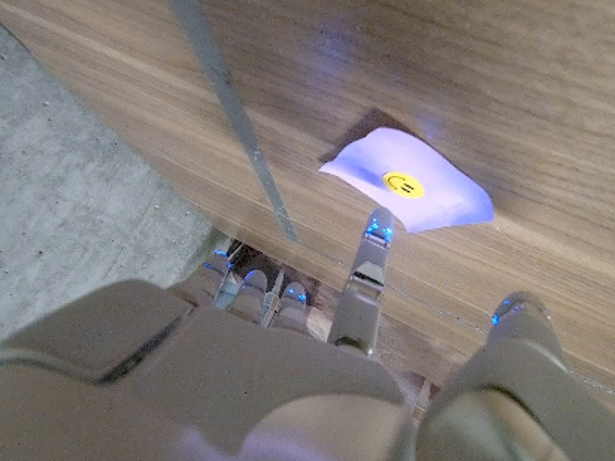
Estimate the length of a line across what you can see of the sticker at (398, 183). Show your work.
Physical size ≈ 2.4 cm
Opposite edges: (382, 178), (423, 191)
Size in pixels = √((423 − 382)² + (191 − 178)²) = 43 px
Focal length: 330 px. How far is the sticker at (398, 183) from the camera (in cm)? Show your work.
Distance from the camera = focal length × physical size / size in pixels = 330 × 2.4 / 43 = 18.4 cm
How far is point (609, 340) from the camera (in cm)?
25.0
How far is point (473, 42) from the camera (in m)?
0.10
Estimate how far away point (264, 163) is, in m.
0.26
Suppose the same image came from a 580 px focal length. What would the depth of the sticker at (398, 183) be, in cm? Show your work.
Distance from the camera = focal length × physical size / size in pixels = 580 × 2.4 / 43 = 32.4 cm
